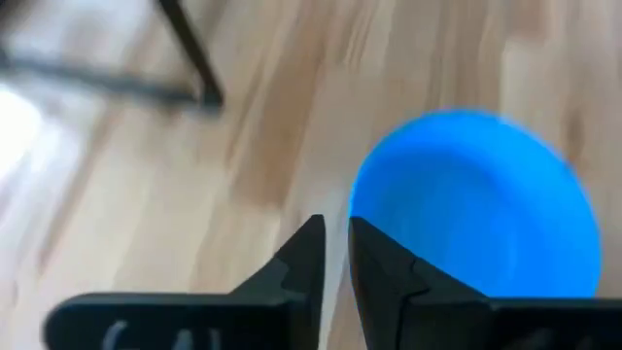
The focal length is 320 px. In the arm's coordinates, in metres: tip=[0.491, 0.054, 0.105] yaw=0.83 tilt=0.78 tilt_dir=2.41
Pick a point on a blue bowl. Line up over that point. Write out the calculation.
Blue bowl: at (467, 190)
Where the gripper would land: (333, 270)
Gap right in the picture ≈ 0.081 m
Gap up in the picture ≈ 0.043 m
Picture right, in the arm's axes = (cos(yaw), sin(yaw)) = (cos(0.83), sin(0.83)) = (0.675, 0.738)
Picture up, in the arm's axes = (-sin(yaw), cos(yaw)) = (-0.738, 0.675)
Move = gap right × picture right + gap up × picture up = 0.081 × (0.675, 0.738) + 0.043 × (-0.738, 0.675) = (0.023, 0.089) m
Goal = tip + move = (0.491, 0.054) + (0.023, 0.089) = (0.514, 0.143) m
Distance to move = √(0.023² + 0.089²) = 0.092 m
Already lined up (within 0.02 m)? 0.092 ≥ 0.02, so no
